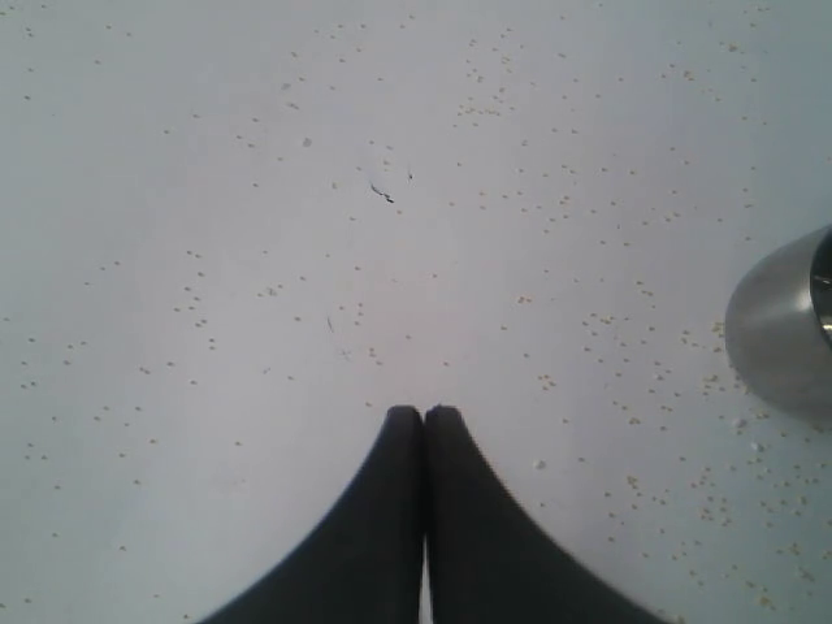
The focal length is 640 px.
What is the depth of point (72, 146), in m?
0.33
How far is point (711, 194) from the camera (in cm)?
31.3
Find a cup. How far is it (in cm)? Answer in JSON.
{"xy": [780, 326], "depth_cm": 23.4}
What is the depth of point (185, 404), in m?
0.29
